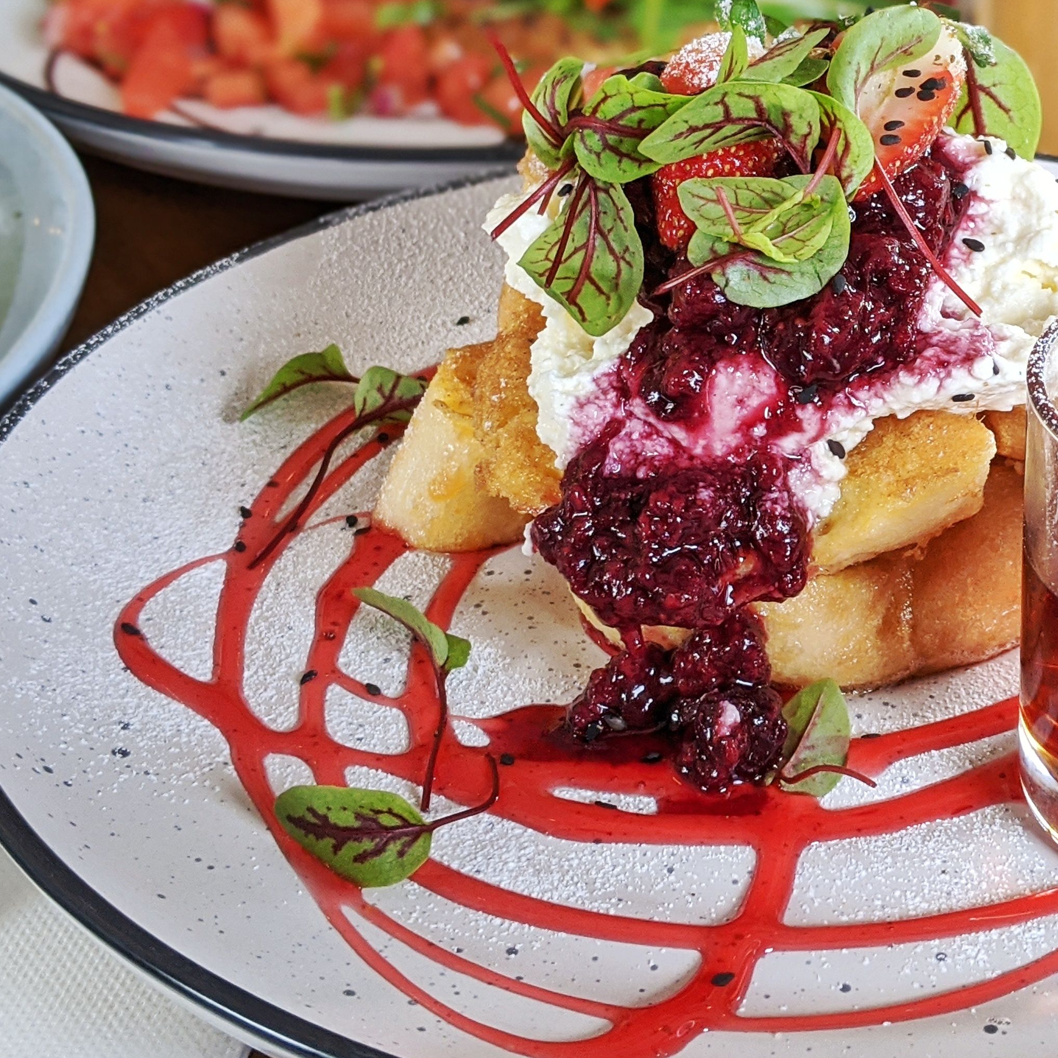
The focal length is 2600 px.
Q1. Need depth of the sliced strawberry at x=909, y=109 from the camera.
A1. About 39.9cm.

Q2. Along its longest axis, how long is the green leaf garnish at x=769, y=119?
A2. About 3.2cm.

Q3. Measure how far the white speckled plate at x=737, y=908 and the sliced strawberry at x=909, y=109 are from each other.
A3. About 12.4cm.

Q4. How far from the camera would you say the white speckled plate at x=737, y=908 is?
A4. About 36.3cm.

